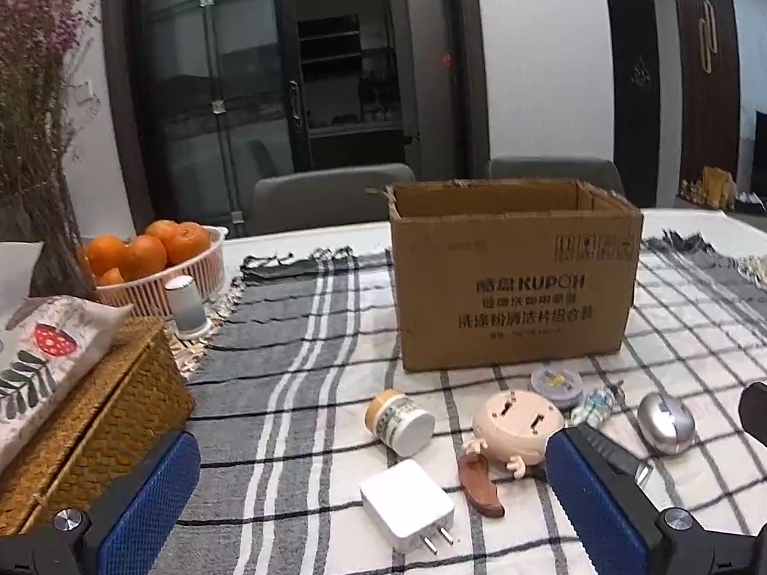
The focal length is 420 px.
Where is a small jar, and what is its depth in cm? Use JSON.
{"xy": [399, 422], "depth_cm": 29.3}
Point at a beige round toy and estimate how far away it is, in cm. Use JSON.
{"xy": [518, 425], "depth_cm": 27.6}
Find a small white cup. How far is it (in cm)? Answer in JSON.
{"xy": [188, 306], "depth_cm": 48.6}
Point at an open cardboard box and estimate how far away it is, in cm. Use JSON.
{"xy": [514, 272], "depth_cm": 34.0}
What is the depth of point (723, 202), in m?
1.99
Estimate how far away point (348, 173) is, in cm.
85.8
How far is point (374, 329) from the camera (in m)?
0.48
